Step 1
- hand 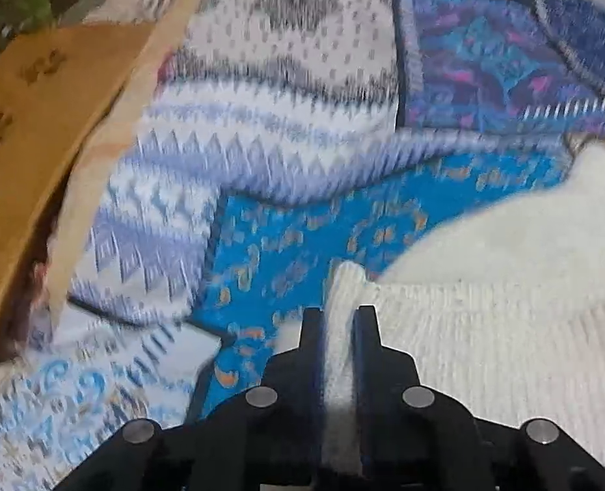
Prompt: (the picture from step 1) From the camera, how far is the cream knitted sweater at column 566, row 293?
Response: 0.135 m

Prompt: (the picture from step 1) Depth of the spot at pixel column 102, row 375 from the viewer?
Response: 0.180 m

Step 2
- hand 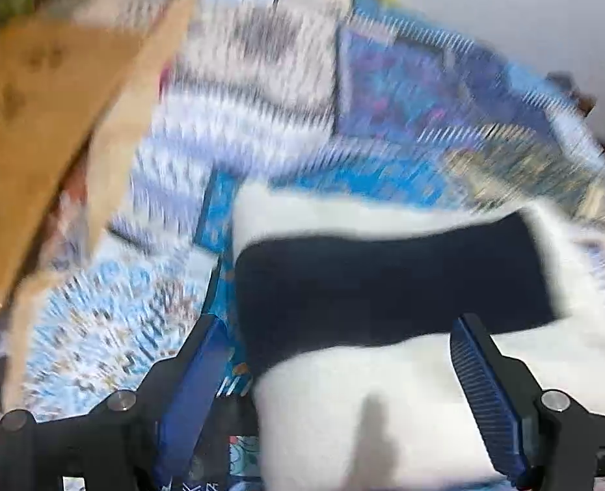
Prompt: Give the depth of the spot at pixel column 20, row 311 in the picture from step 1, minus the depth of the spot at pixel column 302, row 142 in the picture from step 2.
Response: -0.181 m

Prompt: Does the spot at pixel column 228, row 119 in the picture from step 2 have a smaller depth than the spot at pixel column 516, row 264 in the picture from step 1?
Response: No

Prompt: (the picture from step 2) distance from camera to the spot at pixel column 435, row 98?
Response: 0.533 m

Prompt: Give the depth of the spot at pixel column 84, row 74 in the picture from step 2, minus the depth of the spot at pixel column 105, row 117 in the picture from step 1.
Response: 0.120 m

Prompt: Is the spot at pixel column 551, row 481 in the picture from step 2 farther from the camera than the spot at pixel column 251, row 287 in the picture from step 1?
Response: No

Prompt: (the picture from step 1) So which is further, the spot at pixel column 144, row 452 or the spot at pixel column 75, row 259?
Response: The spot at pixel column 75, row 259

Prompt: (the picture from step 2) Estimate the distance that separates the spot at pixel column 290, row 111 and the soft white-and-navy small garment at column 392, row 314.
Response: 0.358 m

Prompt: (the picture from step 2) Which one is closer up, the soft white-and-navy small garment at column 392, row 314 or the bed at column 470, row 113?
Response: The soft white-and-navy small garment

